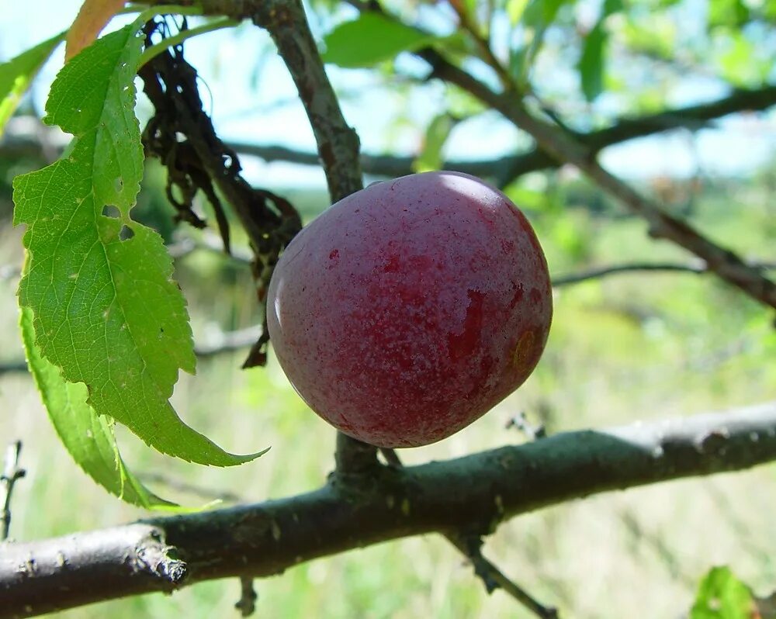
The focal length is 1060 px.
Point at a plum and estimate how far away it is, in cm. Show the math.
Pixel: (411, 309)
Opposite edges: (292, 383), (532, 232)
Apparent size = √((532 − 292)² + (383 − 232)²) = 284 px
Actual size ≈ 2.6 cm
Distance from the camera = focal length × actual size / apparent size = 1060 × 2.6 / 284 = 9.7 cm
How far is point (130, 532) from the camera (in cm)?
11.0
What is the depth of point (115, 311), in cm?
9.3
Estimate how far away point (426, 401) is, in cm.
9.7
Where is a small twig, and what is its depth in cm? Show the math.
Pixel: (484, 564)
Opposite edges: (380, 449), (542, 618)
Apparent size = √((542 − 380)² + (618 − 449)²) = 234 px
Actual size ≈ 2.7 cm
Distance from the camera = focal length × actual size / apparent size = 1060 × 2.7 / 234 = 12.2 cm
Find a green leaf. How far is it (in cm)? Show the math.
Pixel: (100, 261)
Opposite edges: (72, 59), (140, 437)
Apparent size = √((140 − 72)² + (437 − 59)²) = 384 px
Actual size ≈ 3.4 cm
Distance from the camera = focal length × actual size / apparent size = 1060 × 3.4 / 384 = 9.4 cm
